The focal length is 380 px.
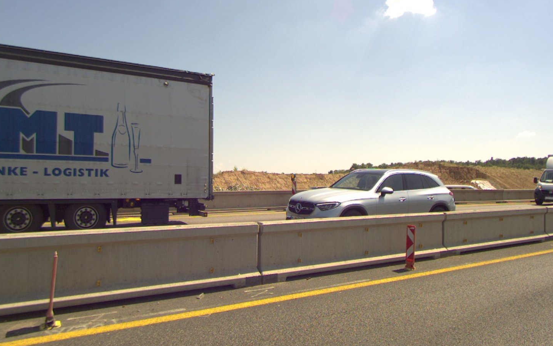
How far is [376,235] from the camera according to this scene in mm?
6384

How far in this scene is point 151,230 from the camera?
171 inches

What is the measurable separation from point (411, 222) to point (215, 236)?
3492mm

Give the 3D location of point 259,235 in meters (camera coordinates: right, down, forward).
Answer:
(-0.24, 0.83, 5.19)

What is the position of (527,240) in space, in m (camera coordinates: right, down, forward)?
(5.88, 1.51, 9.09)

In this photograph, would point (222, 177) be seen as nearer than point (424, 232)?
No

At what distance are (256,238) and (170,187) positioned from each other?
15.5 feet

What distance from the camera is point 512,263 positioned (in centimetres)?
666

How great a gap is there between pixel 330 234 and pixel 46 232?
12.5 feet

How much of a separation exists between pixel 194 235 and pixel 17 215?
5.75m

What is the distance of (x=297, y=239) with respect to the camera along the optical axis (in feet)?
18.2

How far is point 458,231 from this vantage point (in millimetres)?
7693

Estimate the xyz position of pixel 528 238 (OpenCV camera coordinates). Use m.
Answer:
(5.98, 1.50, 9.21)

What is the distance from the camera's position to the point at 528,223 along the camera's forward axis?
9.18 meters

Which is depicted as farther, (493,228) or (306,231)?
(493,228)

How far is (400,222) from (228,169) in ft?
16.1

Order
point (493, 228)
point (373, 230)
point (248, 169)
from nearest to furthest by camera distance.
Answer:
1. point (373, 230)
2. point (493, 228)
3. point (248, 169)

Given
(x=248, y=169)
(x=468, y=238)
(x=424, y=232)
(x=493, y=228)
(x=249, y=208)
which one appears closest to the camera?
(x=424, y=232)

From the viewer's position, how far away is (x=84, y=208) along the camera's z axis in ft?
28.5

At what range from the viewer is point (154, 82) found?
9.00m

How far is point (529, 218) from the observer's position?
30.1 feet

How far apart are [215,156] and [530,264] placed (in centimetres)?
698
